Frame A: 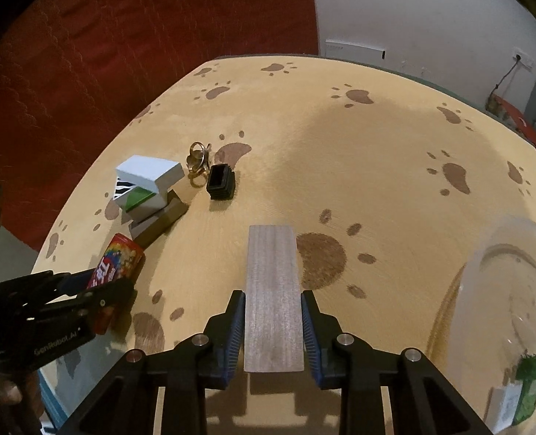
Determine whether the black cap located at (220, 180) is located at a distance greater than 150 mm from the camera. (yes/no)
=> yes
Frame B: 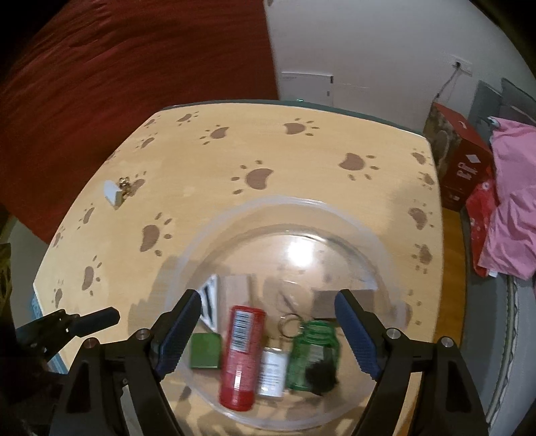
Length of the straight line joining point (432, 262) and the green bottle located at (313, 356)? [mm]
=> ~175 mm
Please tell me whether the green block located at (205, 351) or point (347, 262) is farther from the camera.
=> point (347, 262)
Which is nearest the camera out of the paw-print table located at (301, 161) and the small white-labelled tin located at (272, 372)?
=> the small white-labelled tin
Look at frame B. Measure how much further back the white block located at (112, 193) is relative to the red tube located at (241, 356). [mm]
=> ~166 mm
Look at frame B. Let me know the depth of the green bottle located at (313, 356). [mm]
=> ~148 mm
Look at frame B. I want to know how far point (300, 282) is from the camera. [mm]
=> ~205 mm
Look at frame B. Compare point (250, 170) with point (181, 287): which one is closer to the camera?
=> point (181, 287)
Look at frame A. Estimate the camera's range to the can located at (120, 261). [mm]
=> ~158 mm
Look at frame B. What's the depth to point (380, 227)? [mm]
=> ~220 mm
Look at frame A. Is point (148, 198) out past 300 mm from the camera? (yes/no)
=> no
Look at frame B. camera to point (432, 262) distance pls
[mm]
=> ~187 mm
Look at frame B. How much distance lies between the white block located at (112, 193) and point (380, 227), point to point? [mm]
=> ~440 mm
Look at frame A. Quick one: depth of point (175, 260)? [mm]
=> ~180 mm
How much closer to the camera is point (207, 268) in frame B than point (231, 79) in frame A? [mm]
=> 116 mm
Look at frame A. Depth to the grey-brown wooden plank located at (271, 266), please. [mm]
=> ~123 mm
